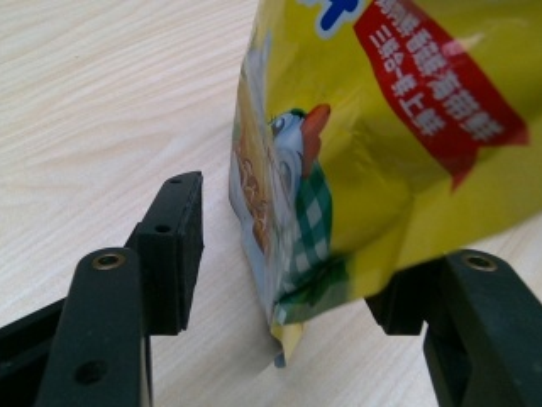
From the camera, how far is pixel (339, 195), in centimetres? 7.2 centimetres
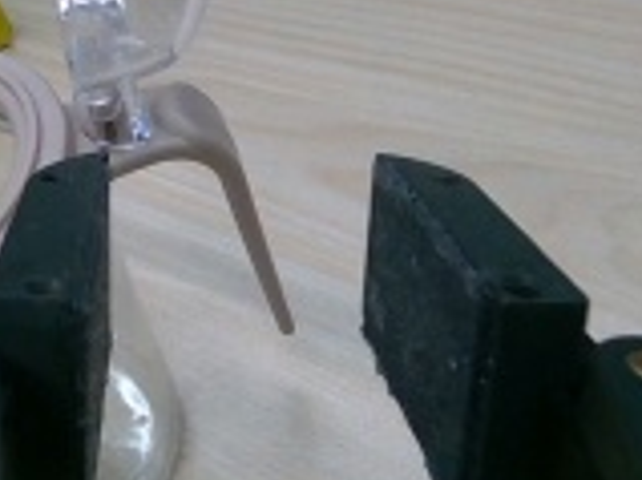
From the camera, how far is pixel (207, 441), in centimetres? 20.9 centimetres
